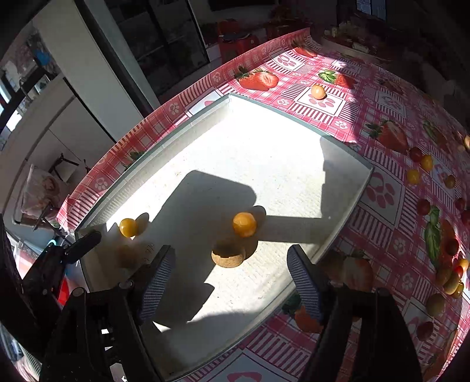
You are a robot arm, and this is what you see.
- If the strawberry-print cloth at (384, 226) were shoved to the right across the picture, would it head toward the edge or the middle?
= the edge
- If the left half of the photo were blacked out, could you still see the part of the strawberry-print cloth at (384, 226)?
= yes
